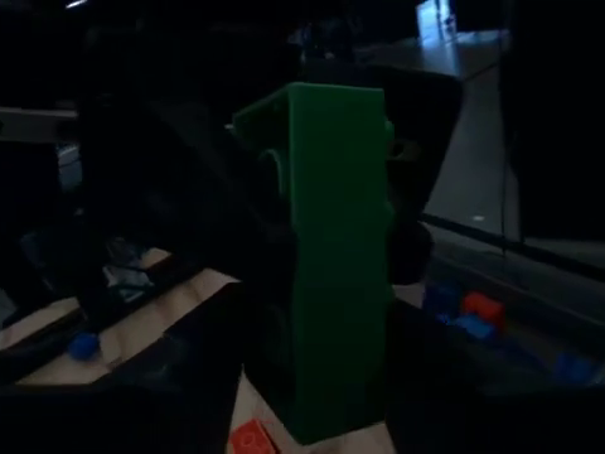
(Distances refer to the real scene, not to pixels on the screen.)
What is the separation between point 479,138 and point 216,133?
9.937 ft

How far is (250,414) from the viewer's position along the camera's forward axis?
40.8 cm

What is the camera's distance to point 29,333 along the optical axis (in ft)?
2.03

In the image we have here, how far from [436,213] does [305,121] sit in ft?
7.29

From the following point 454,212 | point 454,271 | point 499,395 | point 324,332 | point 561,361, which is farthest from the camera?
point 454,212

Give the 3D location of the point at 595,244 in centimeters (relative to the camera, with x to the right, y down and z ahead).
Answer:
(112.6, 6.6, 166.7)

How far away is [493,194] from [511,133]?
50.8cm

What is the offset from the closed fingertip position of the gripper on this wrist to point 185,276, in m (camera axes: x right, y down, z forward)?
(-0.194, 0.063, 0.553)

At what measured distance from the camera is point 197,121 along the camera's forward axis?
0.10m

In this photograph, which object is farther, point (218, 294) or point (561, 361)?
point (561, 361)

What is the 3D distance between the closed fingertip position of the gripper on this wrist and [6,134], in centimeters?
9.8

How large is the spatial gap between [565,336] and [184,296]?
48.0 cm

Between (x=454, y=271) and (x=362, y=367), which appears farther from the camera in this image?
(x=454, y=271)

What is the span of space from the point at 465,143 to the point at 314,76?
2.96 metres

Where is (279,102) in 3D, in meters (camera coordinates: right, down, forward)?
(-0.005, -0.025, 0.082)

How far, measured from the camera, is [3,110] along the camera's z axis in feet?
0.36

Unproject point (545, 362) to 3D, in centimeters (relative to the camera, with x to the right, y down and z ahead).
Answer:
(20.3, 11.4, 35.8)

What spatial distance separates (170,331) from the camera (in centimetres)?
7.4

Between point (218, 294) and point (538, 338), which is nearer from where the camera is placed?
point (218, 294)

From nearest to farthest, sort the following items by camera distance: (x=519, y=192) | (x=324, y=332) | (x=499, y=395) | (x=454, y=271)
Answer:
(x=499, y=395)
(x=324, y=332)
(x=454, y=271)
(x=519, y=192)

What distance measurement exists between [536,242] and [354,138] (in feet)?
6.38

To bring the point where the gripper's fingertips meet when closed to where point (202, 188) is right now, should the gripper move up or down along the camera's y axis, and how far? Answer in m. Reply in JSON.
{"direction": "up", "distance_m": 0.027}

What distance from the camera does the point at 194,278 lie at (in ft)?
2.17

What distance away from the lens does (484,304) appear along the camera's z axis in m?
0.41

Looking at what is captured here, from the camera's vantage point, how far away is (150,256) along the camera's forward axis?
2.388 ft

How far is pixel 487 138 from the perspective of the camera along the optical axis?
9.201 ft

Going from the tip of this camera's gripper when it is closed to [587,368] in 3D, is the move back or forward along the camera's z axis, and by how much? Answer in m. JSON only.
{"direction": "forward", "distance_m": 0.233}
